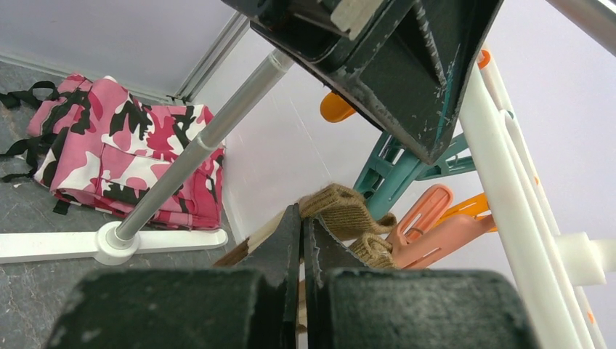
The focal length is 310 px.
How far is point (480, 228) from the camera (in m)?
0.14
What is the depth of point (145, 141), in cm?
56.7
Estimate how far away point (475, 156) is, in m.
0.12
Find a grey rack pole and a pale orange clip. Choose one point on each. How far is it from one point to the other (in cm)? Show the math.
Grey rack pole: at (274, 65), depth ≈ 26.8 cm
Pale orange clip: at (424, 214), depth ≈ 15.2 cm
Gap across the image ≈ 14.0 cm
Depth gap = 26.8 − 15.2 = 11.6 cm
Distance = √(gap across the image² + depth gap²) = √(14.0² + 11.6²) = 18.2 cm
